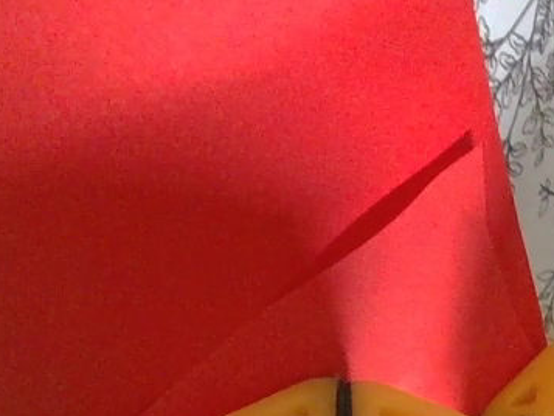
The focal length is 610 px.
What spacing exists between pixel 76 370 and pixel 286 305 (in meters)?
0.029

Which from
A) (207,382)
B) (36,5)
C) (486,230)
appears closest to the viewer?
(36,5)

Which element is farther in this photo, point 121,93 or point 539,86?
point 539,86

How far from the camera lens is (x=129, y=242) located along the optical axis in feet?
0.245

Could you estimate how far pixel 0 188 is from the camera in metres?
0.066

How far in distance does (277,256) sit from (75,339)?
0.028 meters

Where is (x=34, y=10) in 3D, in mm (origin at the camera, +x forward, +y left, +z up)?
(63, 25, 20)

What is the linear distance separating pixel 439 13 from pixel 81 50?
0.052 metres

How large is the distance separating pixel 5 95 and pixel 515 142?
8.2cm

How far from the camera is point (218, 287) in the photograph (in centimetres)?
8.2

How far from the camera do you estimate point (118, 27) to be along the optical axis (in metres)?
0.067

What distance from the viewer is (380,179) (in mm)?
90

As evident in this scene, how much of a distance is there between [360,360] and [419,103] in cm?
4.2

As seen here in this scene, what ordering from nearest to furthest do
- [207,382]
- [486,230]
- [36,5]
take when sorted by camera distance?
[36,5]
[207,382]
[486,230]

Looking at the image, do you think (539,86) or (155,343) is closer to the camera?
(155,343)

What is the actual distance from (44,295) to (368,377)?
0.053m

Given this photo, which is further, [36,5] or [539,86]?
[539,86]

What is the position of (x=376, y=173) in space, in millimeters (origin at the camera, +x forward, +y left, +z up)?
(89, -15, 5)

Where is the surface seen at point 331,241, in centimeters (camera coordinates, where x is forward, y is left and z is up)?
(8.9, -0.8, -0.5)

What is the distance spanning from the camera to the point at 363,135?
8.7 cm

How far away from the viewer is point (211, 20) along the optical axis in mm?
72

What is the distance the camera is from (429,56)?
0.291ft

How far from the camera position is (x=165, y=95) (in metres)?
0.072
